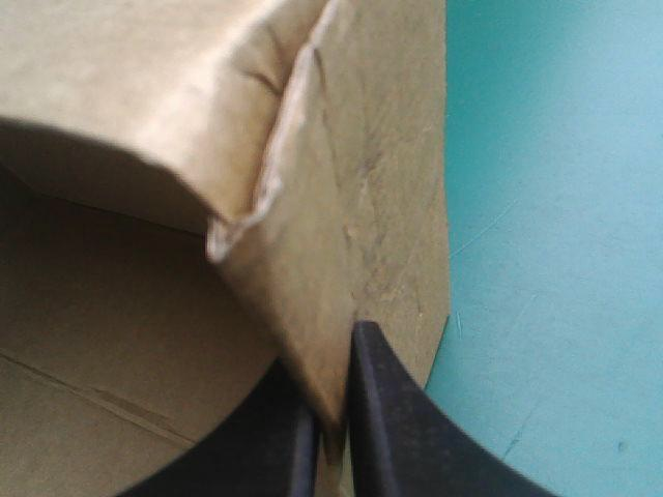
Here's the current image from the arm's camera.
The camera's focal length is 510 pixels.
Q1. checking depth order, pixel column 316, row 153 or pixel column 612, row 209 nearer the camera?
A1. Pixel column 316, row 153

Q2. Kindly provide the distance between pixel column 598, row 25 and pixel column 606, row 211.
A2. Approximately 14.7 centimetres

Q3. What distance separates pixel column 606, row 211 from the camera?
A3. Approximately 24.7 centimetres

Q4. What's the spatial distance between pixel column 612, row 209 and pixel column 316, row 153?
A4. Approximately 21.4 centimetres

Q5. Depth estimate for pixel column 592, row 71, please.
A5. Approximately 30.3 centimetres

